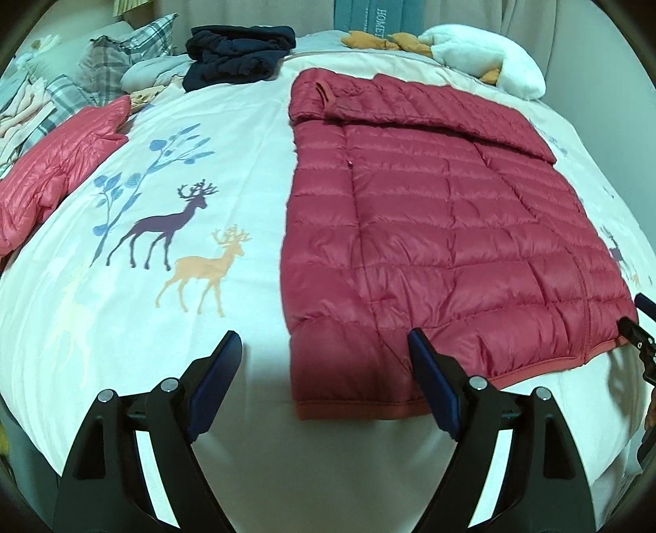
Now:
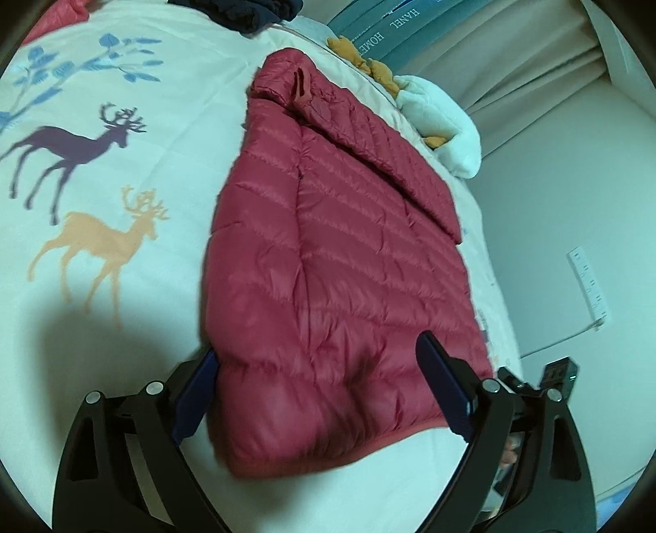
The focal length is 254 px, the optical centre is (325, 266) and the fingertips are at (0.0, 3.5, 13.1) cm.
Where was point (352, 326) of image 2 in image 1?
[412, 274]
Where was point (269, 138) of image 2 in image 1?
[312, 150]
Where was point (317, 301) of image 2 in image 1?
[370, 260]
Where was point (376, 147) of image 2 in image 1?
[417, 109]
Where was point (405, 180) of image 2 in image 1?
[462, 123]
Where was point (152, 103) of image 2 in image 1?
[214, 170]
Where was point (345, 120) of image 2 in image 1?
[377, 101]
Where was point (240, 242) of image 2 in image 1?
[296, 235]
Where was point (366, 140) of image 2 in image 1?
[404, 107]
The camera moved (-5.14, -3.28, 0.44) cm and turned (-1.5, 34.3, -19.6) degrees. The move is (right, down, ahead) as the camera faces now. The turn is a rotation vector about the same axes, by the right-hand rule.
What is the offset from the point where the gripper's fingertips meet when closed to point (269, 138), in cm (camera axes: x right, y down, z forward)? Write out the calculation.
Match in image 1: (312, 150)
Lens distortion: too large to triangulate
Estimated depth ≈ 19.4 cm
Right of the camera ≈ -4.8 cm
Down from the camera ≈ -11.0 cm
From the fingertips = (right, down, depth) − fingertips = (-4.8, -11.0, 19.4) − (0.0, 3.5, 13.1) = (-4.8, -14.5, 6.3) cm
Between the fingers? no
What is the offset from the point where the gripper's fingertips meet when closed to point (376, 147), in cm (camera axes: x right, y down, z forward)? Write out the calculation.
Match in image 1: (417, 109)
Lens distortion: too large to triangulate
Estimated depth ≈ 28.1 cm
Right of the camera ≈ 6.2 cm
Down from the camera ≈ -14.6 cm
From the fingertips = (right, down, depth) − fingertips = (6.2, -14.6, 28.1) − (0.0, 3.5, 13.1) = (6.2, -18.1, 15.0) cm
Between the fingers? no
